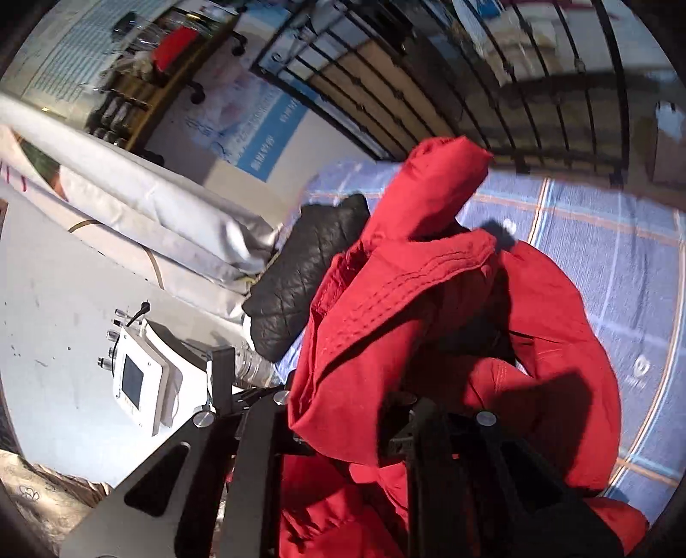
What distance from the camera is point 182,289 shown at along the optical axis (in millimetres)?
779

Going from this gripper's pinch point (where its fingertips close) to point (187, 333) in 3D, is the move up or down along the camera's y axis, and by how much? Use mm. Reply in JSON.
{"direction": "down", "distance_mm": 224}

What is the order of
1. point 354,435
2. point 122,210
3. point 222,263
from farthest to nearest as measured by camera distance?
point 222,263 > point 122,210 > point 354,435

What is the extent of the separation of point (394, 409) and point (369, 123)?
1322 millimetres

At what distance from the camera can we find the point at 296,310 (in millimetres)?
625

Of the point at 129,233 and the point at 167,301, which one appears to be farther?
the point at 167,301

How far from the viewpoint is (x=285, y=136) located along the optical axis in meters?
1.112

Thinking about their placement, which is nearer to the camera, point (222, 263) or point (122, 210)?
point (122, 210)

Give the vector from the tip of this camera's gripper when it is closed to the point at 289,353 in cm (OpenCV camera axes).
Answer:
(-12.9, 15.1, 51.9)

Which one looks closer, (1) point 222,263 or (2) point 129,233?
(2) point 129,233

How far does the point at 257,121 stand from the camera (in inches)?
39.91

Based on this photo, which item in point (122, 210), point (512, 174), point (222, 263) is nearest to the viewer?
point (512, 174)

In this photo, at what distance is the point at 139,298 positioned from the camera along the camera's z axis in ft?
3.065

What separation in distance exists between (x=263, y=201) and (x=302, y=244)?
1.995ft

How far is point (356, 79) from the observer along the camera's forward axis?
0.859 meters

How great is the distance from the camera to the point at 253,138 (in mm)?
1034

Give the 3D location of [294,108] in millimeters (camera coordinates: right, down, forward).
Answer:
(-221, -823, 1085)

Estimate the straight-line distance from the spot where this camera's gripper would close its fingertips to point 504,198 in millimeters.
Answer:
423

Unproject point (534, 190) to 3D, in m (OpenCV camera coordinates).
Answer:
(0.328, -0.150, 0.344)

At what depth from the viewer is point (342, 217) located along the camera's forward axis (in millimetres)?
621

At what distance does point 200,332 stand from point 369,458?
1.280 meters

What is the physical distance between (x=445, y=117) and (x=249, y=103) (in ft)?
2.788

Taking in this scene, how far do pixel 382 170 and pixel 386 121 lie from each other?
55.5 centimetres

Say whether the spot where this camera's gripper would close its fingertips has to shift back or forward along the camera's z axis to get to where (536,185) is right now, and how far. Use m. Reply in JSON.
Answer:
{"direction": "forward", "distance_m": 0.214}

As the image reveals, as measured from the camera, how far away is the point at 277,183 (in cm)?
116.2

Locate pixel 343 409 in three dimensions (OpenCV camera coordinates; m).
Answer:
(0.001, 0.041, 0.076)

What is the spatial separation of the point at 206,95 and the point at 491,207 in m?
1.162
